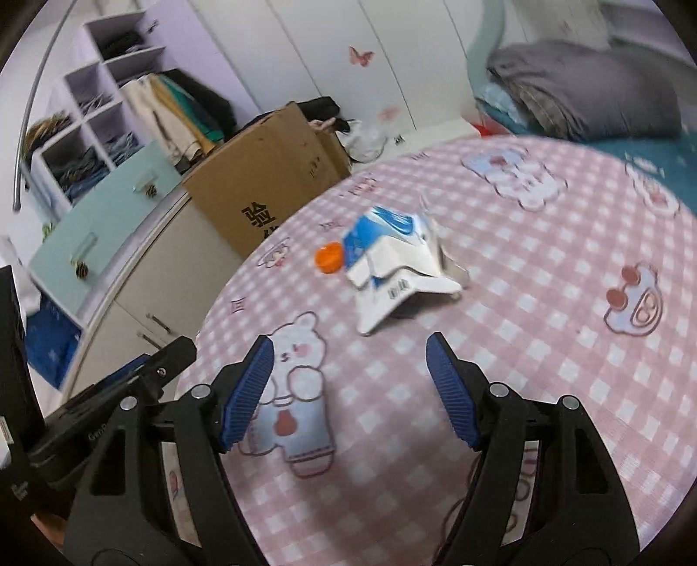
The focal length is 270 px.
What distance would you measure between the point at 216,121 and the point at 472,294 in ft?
4.051

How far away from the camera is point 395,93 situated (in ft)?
3.814

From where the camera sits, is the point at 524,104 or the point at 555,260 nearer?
the point at 555,260

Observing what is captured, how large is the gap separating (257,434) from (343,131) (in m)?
1.273

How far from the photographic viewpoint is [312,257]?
0.928ft

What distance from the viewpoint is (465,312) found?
16.2cm

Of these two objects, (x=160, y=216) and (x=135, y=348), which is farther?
(x=160, y=216)

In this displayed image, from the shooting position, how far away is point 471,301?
16.5 centimetres

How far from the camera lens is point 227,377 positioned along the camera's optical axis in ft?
0.268

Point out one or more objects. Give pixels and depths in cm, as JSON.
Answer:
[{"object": "flattened blue-and-white carton", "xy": [392, 266], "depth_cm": 17.4}, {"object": "orange bottle cap", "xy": [329, 258], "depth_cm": 25.0}, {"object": "pink checked tablecloth", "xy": [545, 305], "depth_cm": 13.5}]

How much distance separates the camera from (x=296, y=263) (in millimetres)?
289

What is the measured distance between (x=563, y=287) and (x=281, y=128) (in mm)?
854

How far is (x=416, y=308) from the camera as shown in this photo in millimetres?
182

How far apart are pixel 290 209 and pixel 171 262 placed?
0.463 meters

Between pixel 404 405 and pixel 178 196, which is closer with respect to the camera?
pixel 404 405

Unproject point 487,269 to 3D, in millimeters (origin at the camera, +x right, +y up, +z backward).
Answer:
(98, -1, -175)

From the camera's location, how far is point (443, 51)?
954 millimetres

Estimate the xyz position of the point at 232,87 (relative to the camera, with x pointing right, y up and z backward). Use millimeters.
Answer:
(-627, 960, -1097)
